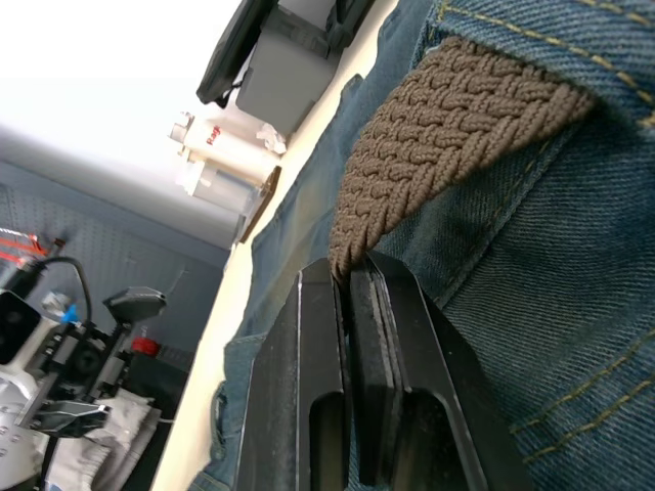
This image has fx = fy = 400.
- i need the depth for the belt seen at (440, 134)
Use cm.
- 7.1 centimetres
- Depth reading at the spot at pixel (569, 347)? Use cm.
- 7.6 centimetres
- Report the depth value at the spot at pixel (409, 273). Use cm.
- 7.2 centimetres
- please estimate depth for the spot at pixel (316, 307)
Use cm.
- 6.8 centimetres
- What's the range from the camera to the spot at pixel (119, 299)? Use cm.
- 29.3 centimetres
